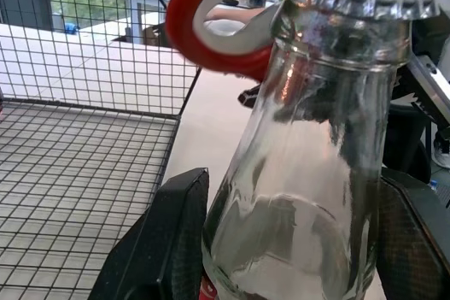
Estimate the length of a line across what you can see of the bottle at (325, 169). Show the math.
Real span ≈ 3.5 cm
Opposite edges: (237, 148), (379, 182)
Span in pixels = √((379 - 237)² + (182 - 148)²) = 146 px
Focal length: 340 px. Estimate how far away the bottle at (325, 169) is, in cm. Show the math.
Distance from the camera = focal length × real span / span in pixels = 340 × 3.5 / 146 = 8.2 cm
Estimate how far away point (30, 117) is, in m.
0.348
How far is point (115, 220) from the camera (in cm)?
24.5
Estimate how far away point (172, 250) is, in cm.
6.2
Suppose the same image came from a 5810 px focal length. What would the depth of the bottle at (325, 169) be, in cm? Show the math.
Distance from the camera = focal length × real span / span in pixels = 5810 × 3.5 / 146 = 139.3 cm
